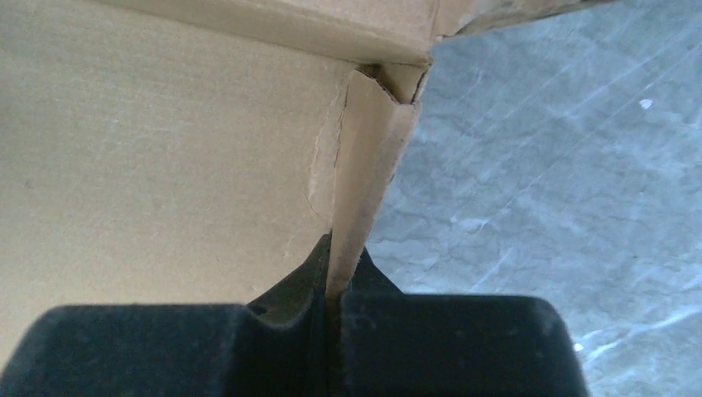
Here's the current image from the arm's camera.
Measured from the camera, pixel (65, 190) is 138 millimetres away.
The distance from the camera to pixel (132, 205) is 142 millimetres.
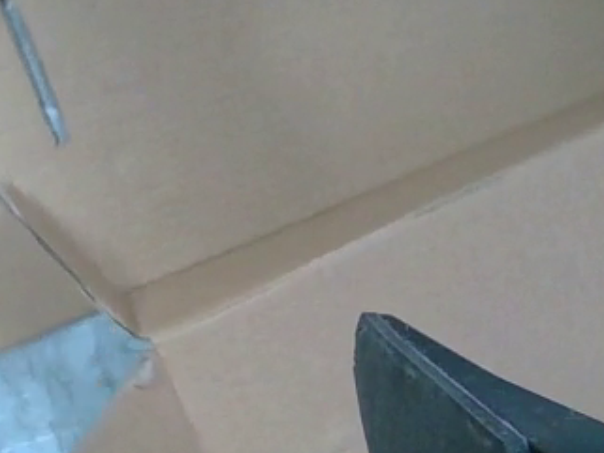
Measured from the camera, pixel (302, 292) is 237 millimetres away.
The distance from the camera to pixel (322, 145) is 298 millimetres.
